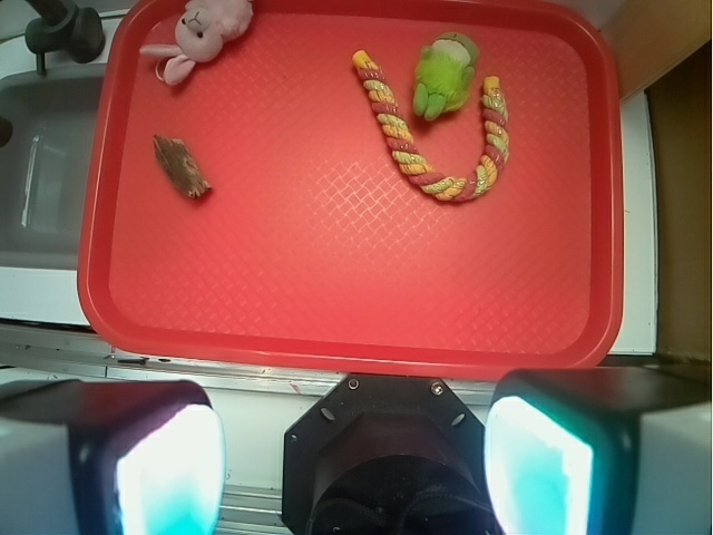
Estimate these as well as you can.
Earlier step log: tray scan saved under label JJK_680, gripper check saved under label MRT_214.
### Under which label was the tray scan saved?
JJK_680

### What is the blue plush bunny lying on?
The bunny is pink, not blue; it's on a tray.

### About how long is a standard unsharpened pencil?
A standard unsharpened pencil is about 19 centimetres long.

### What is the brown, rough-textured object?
A piece of wood

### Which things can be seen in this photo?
A red tray holding a pink plush bunny, a green plush toy, a twisted rope and a piece of wood, with a grey sink beside it and a black gripper in front.

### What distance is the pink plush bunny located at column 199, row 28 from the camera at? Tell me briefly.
Depth: 26.8 cm.

